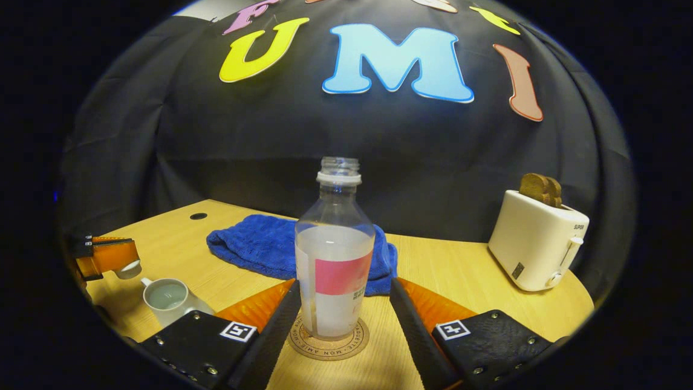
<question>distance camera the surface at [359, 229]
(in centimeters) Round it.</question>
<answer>12 centimeters</answer>
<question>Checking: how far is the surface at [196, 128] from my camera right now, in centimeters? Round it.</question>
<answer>56 centimeters</answer>
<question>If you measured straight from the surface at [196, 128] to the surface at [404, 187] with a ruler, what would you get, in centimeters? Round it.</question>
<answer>80 centimeters</answer>
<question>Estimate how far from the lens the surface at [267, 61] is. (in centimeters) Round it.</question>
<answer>43 centimeters</answer>
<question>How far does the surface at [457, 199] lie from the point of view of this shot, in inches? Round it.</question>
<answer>16 inches</answer>
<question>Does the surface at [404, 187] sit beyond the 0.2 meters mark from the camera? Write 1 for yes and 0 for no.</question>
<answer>1</answer>
